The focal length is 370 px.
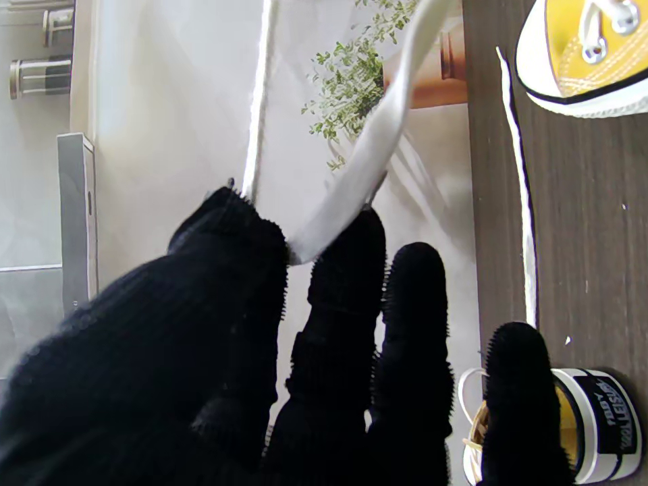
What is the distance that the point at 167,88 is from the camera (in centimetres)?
52.1

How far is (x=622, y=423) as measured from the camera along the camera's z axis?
0.562 feet

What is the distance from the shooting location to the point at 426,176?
0.478m

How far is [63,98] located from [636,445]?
694mm

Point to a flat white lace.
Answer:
[360,169]

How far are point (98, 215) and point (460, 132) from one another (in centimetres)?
49.7

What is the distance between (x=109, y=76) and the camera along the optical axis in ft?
1.716

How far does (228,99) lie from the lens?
51.6cm

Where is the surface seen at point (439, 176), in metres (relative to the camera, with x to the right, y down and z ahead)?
(0.145, -0.083, 0.476)

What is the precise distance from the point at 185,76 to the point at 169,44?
0.053 m

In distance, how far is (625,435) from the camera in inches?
6.67

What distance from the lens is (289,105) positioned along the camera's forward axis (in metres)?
0.507

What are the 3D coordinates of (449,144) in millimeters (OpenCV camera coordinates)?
(157, -124, 477)

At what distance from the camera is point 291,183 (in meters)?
0.495

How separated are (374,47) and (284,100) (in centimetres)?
13.6
